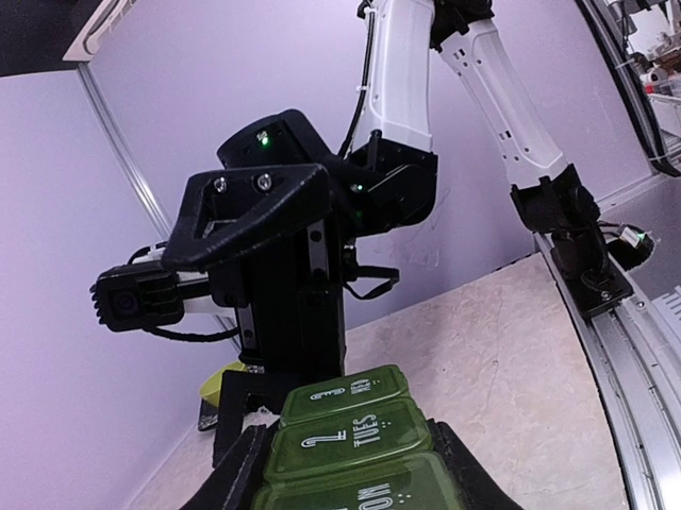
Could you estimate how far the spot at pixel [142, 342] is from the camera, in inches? 27.9 inches
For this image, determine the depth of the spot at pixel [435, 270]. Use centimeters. 72.4 centimeters
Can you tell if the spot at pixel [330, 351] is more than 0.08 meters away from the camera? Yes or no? yes
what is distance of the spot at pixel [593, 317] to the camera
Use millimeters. 350 millimeters
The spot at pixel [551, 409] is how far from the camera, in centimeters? 28.3 centimeters
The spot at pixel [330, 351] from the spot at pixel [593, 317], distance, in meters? 0.328 meters
